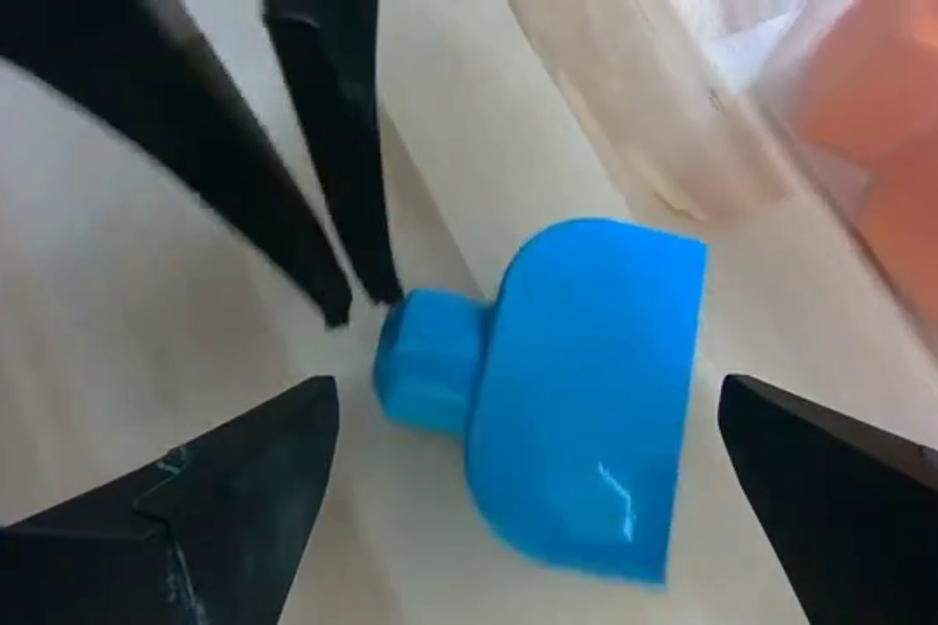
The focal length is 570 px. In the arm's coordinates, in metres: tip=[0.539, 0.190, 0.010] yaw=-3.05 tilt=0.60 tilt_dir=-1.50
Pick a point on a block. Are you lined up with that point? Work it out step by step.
Block: at (589, 417)
Going straight down, the gripper lands at: (544, 403)
Offset right in the image ≈ 0.006 m
Offset up in the image ≈ -0.004 m
Image right, in the arm's axes = (cos(yaw), sin(yaw)) = (cos(-3.05), sin(-3.05)) = (-0.996, -0.091)
Image up, in the arm's axes = (-sin(yaw), cos(yaw)) = (0.091, -0.996)
Move = offset right × image right + offset up × image up = 0.006 × (-0.996, -0.091) + (-0.004) × (0.091, -0.996) = (-0.006, 0.003) m
New position = tip + move = (0.539, 0.190) + (-0.006, 0.003) = (0.533, 0.193) m
Length of the move = √((-0.006)² + 0.003²) = 0.007 m
Lined up (within 0.02 m)? 0.007 < 0.02, so yes
